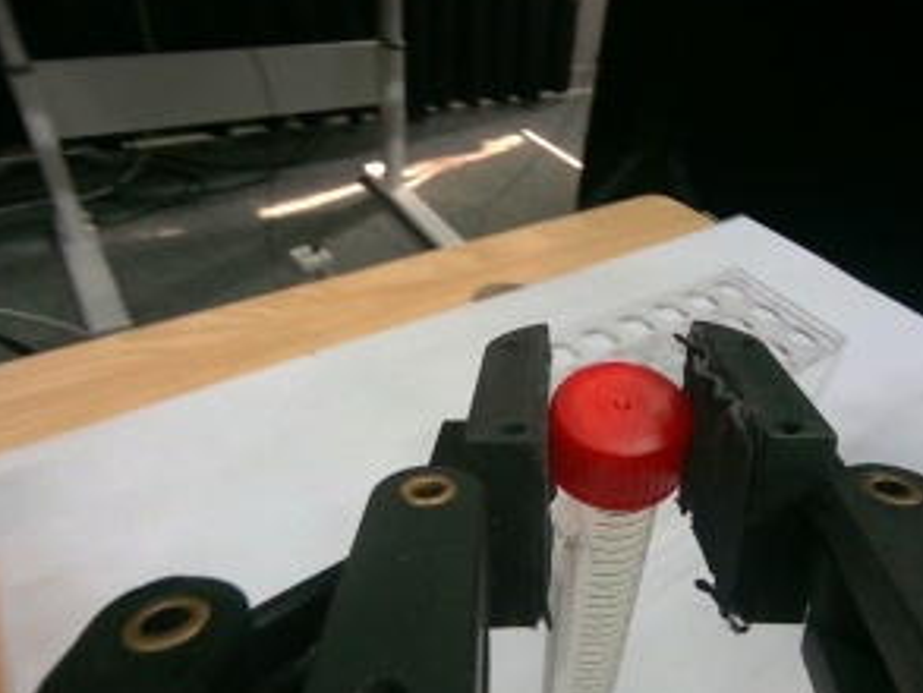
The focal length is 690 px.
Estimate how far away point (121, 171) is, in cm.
175.3
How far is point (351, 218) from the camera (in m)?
1.734
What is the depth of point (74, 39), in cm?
150.6
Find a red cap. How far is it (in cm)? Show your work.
Location: (622, 423)
Endpoints: (620, 363), (620, 508)
Size in the image = 508 - 363 = 145 px
Real size ≈ 2.0 cm
Distance from the camera = focal length * real size / size in the image = 690 * 2.0 / 145 = 9.5 cm
